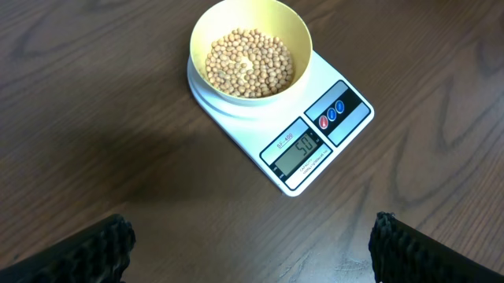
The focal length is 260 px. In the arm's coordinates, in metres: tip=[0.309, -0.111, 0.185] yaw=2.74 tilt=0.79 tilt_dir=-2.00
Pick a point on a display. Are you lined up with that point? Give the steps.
Display: pixel (302, 148)
Spot straight below the gripper: (247, 231)
Error right in the image ≈ 0.059 m
Error up in the image ≈ 0.088 m
Image right, in the arm's axes = (cos(yaw), sin(yaw)) = (cos(2.74), sin(2.74)) = (-0.920, 0.391)
Image up, in the arm's axes = (-sin(yaw), cos(yaw)) = (-0.391, -0.920)
Move = error right × image right + error up × image up = 0.059 × (-0.920, 0.391) + 0.088 × (-0.391, -0.920) = (-0.089, -0.058) m
New position = tip + move = (0.309, -0.111) + (-0.089, -0.058) = (0.220, -0.169) m
Distance to move = √((-0.089)² + (-0.058)²) = 0.106 m
Lined up (within 0.02 m)? 0.106 ≥ 0.02, so no
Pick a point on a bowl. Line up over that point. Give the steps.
Bowl: pixel (266, 15)
Spot straight below the gripper: (247, 231)
Error right in the image ≈ 0.017 m
Error up in the image ≈ 0.231 m
Image right, in the arm's axes = (cos(yaw), sin(yaw)) = (cos(2.74), sin(2.74)) = (-0.920, 0.391)
Image up, in the arm's axes = (-sin(yaw), cos(yaw)) = (-0.391, -0.920)
Move = error right × image right + error up × image up = 0.017 × (-0.920, 0.391) + 0.231 × (-0.391, -0.920) = (-0.106, -0.206) m
New position = tip + move = (0.309, -0.111) + (-0.106, -0.206) = (0.203, -0.317) m
Distance to move = √((-0.106)² + (-0.206)²) = 0.232 m
Already lined up (within 0.02 m)? 0.232 ≥ 0.02, so no
